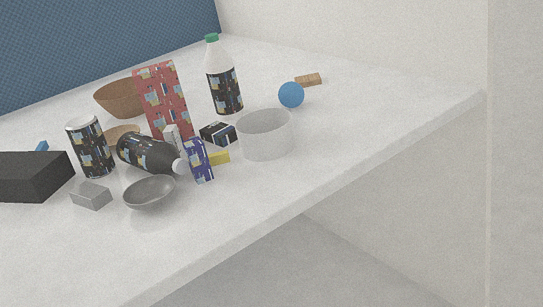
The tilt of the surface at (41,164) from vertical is 89°.
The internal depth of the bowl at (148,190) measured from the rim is 26 millimetres.
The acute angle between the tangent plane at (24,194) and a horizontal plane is 90°.
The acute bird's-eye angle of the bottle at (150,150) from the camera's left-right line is 44°.
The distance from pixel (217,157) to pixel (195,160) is 75 millimetres.
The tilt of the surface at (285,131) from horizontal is 89°.
